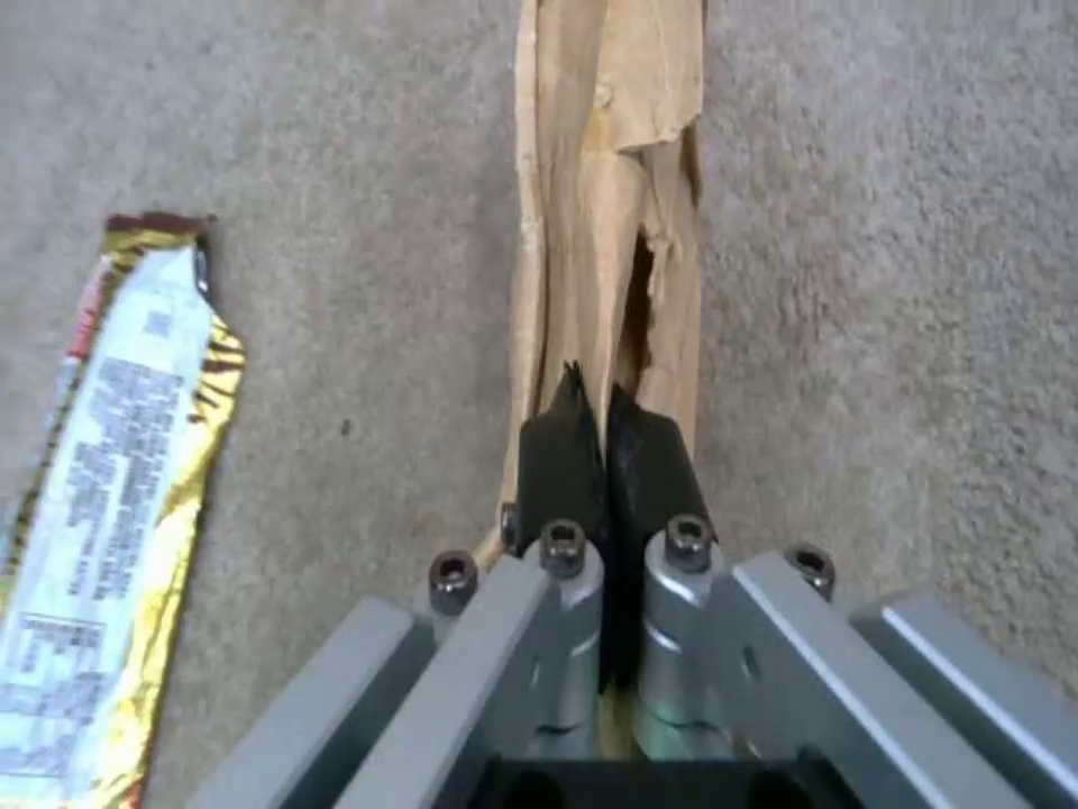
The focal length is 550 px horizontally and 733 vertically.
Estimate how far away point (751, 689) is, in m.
0.08
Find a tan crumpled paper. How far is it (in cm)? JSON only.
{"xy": [608, 167], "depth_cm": 12.6}
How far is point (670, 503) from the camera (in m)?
0.10
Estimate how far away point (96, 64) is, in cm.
24.5
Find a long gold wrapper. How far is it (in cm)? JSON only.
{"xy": [112, 506], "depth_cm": 18.4}
